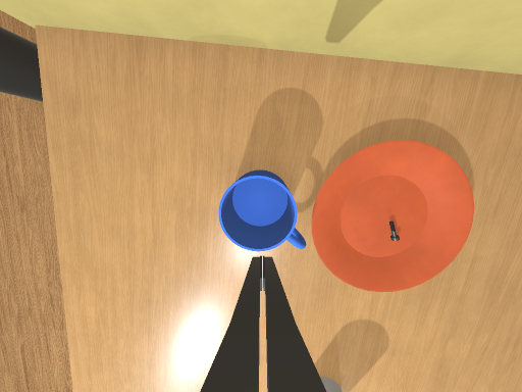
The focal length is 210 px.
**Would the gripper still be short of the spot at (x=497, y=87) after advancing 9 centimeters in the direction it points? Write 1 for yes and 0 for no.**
1

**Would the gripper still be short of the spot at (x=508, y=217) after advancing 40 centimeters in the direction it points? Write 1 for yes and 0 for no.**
0

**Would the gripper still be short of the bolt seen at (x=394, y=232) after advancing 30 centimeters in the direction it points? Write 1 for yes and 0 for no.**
0

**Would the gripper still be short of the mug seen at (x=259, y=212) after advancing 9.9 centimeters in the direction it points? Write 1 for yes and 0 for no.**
1

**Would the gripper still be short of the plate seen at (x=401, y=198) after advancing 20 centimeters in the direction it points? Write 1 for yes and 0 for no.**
0

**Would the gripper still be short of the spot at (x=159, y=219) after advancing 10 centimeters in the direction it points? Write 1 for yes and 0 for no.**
1

